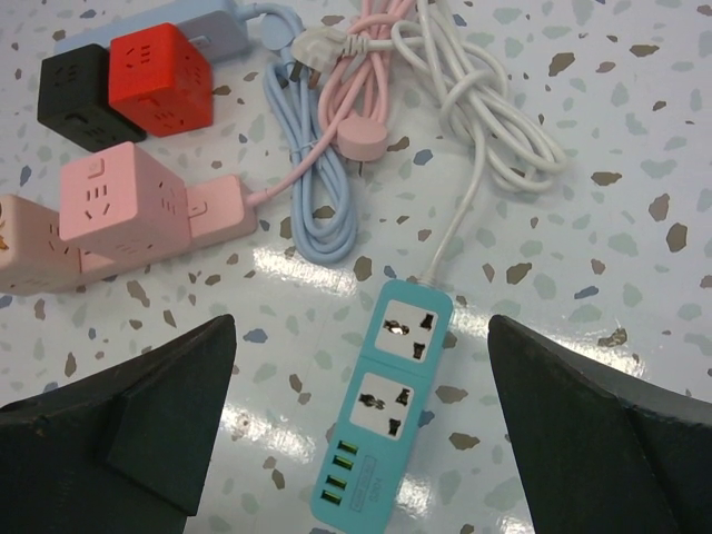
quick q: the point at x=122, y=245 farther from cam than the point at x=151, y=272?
No
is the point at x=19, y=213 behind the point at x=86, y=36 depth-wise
No
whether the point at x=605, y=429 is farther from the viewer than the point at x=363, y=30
No
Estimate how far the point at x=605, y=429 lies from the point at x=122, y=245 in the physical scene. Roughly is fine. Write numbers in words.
Thirty-one centimetres
